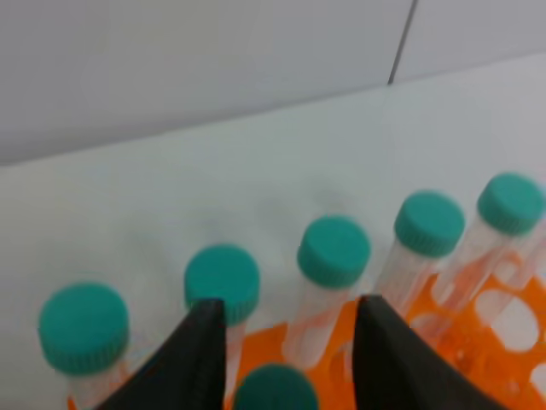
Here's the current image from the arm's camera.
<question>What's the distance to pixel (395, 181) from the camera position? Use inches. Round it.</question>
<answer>15 in, roughly.</answer>
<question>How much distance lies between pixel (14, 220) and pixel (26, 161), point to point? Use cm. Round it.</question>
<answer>Straight line: 5 cm.</answer>
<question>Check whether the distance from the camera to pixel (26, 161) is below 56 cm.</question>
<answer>Yep.</answer>
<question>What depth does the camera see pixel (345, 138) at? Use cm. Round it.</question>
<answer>Depth: 41 cm.</answer>
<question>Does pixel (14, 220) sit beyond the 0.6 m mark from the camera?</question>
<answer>Nope.</answer>
